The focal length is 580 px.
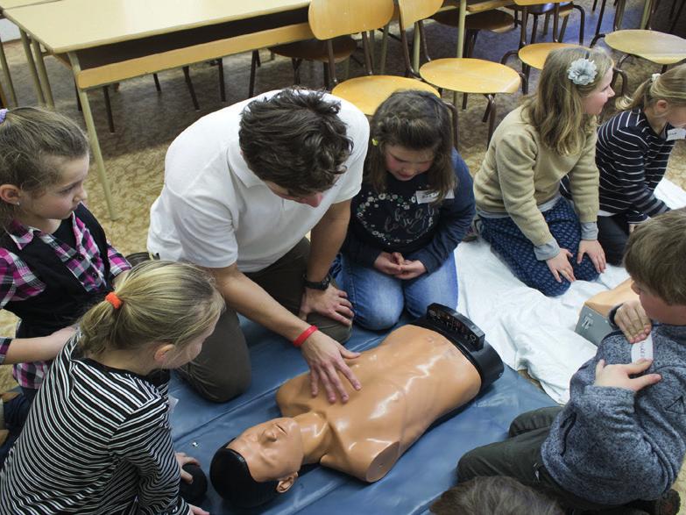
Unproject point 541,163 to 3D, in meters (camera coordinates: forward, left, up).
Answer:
(2.14, -0.72, 0.34)

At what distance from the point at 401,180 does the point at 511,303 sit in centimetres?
72

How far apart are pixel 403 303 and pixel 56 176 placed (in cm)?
123

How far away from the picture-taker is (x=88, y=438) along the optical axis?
3.30 feet

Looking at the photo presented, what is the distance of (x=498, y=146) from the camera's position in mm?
2108

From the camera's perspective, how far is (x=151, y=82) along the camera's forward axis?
4.13 m

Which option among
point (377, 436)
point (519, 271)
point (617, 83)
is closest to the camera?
point (377, 436)

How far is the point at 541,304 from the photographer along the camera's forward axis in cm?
219

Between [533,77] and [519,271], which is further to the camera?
[533,77]

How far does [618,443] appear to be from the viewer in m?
1.03

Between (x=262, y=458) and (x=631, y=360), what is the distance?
811mm

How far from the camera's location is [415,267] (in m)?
2.02

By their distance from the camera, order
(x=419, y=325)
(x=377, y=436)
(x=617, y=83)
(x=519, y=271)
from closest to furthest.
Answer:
(x=377, y=436), (x=419, y=325), (x=519, y=271), (x=617, y=83)

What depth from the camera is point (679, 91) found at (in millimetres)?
2052

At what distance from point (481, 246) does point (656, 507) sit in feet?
4.41

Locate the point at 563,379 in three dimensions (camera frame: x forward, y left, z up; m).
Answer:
(1.92, -0.72, -0.40)

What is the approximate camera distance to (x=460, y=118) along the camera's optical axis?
3745mm

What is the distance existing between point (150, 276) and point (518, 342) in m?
1.41

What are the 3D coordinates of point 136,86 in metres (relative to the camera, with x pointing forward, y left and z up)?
(4.08, 1.49, 1.23)

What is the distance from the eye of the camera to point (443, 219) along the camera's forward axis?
6.71 ft

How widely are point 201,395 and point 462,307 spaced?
1.03m

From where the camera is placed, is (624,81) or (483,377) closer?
(483,377)

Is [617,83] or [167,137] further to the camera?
[617,83]
